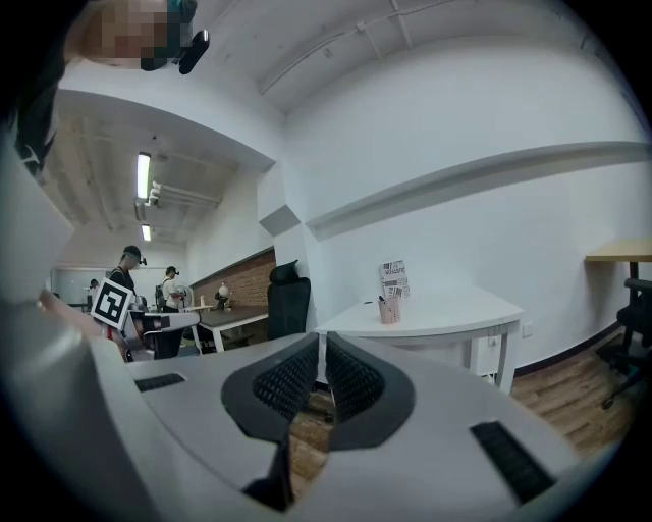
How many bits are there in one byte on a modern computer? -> There are eight bits in one byte.
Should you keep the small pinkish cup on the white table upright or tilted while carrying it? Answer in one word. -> Upright
Estimate the true distance between the point at column 267, row 137 and the spot @ column 382, row 300. -> Approximately 182.4 centimeters
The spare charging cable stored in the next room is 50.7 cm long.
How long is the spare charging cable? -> The spare charging cable is 50.7 cm long.
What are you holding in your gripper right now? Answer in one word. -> Nothing
From the camera's point of view, is the point at column 267, row 137 or the spot @ column 382, row 300 farther away? -> The point at column 267, row 137
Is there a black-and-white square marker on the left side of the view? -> Yes, there is one.
